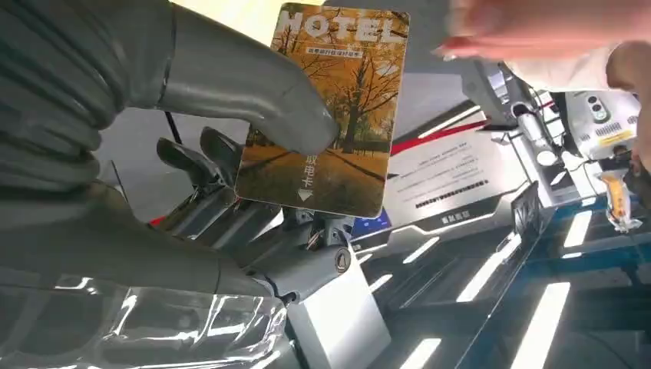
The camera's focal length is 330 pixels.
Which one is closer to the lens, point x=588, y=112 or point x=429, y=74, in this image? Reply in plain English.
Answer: Checking point x=588, y=112 against point x=429, y=74, the one with less depth is point x=588, y=112.
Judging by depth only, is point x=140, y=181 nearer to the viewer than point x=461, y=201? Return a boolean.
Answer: true
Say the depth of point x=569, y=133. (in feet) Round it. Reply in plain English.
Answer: In camera coordinates, point x=569, y=133 has a depth of 5 ft.
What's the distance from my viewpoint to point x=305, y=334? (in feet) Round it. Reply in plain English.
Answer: Point x=305, y=334 lies at roughly 12 ft from the camera.
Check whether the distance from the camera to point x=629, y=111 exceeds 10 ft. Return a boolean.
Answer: false
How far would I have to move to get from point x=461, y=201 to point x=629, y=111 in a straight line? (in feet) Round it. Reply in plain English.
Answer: The straight-line distance between point x=461, y=201 and point x=629, y=111 is 15 ft.
